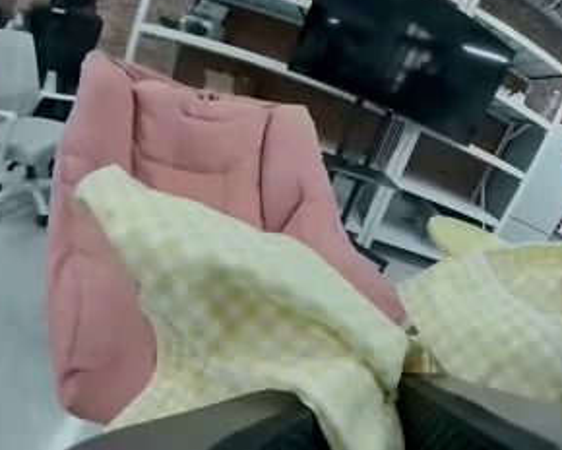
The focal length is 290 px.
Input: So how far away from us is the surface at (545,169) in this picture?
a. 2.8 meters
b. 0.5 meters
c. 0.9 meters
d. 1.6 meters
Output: d. 1.6 meters
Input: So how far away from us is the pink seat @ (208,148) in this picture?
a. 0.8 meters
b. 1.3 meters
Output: a. 0.8 meters
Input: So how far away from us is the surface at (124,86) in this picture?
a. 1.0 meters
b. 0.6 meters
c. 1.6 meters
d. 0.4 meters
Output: b. 0.6 meters
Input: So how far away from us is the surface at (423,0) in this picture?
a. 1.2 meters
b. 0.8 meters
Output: a. 1.2 meters
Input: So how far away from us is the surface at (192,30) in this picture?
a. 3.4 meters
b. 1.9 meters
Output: b. 1.9 meters
